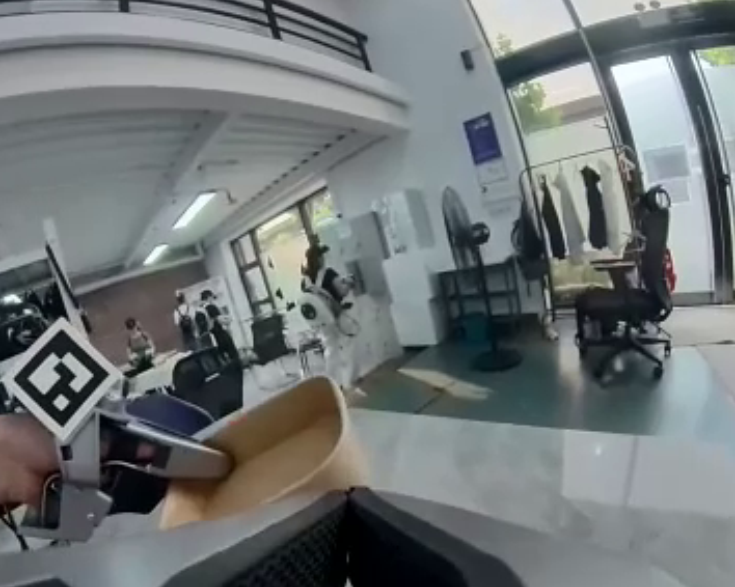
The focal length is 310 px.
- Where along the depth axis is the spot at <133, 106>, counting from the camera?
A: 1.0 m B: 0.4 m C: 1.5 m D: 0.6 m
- C
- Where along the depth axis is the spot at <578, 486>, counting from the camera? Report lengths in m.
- 0.3 m
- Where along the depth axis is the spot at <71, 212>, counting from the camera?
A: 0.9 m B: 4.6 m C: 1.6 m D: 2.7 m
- D
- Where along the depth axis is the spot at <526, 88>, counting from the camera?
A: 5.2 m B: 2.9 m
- B
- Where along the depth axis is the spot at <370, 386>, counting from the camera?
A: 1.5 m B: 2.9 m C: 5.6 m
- B
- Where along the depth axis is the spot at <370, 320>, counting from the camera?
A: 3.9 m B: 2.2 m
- A
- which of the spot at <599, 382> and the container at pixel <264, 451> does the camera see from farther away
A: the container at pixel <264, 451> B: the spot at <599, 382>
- B
